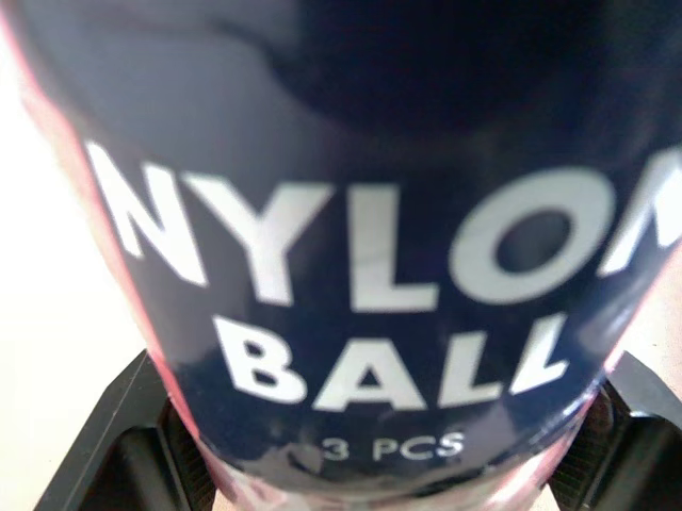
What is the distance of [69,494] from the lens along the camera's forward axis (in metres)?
0.052

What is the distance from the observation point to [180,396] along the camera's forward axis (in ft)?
0.179

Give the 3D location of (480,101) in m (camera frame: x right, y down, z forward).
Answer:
(0.010, -0.011, 0.030)

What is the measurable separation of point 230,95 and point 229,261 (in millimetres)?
15

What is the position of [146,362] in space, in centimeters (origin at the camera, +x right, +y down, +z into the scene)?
(-3.2, 1.7, 6.8)

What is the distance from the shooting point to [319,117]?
0.103ft

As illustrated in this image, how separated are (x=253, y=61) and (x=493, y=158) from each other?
19 millimetres

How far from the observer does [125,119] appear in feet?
0.114

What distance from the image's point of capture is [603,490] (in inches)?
2.44

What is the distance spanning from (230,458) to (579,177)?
54mm

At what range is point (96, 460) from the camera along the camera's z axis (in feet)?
0.179

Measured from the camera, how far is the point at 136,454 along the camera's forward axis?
0.193 feet

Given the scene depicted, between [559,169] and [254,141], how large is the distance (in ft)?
0.081

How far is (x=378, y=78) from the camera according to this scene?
3.0 cm

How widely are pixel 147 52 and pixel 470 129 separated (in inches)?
0.98

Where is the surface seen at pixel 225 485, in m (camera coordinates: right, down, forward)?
(-0.018, 0.035, 0.063)

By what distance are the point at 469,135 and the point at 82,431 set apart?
0.062 m

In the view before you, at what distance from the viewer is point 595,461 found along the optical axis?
6.2cm
